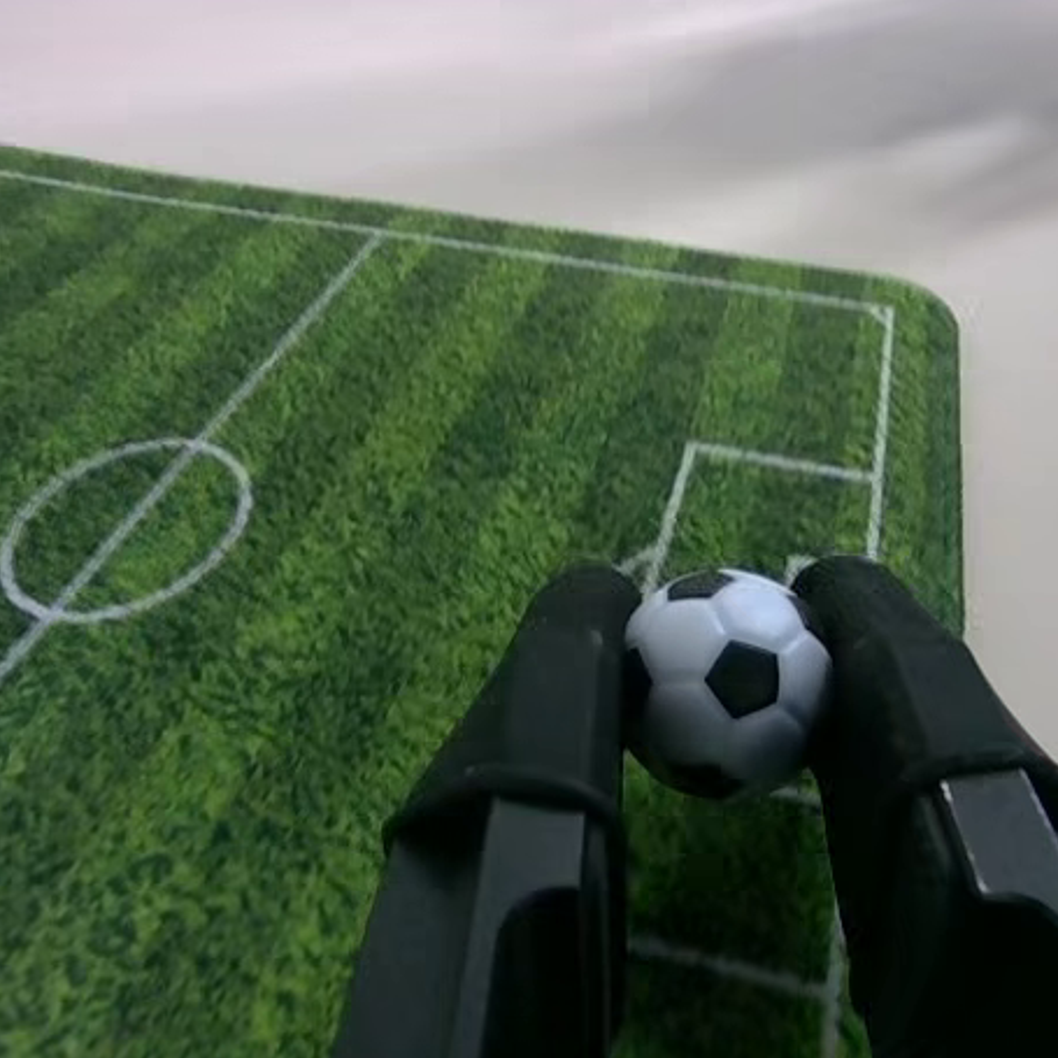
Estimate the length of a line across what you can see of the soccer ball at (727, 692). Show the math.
Physical size ≈ 2.2 cm
Endpoints: (727, 570), (727, 796)
Size in pixels = 796 - 570 = 226 px
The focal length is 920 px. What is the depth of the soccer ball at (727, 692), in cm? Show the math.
Distance = focal length * physical size / size in pixels = 920 * 2.2 / 226 = 9.0 cm
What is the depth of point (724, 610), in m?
0.09
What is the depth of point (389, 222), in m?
0.19
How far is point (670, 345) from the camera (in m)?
0.16
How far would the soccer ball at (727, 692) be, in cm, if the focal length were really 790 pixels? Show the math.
Distance = focal length * physical size / size in pixels = 790 * 2.2 / 226 = 7.7 cm
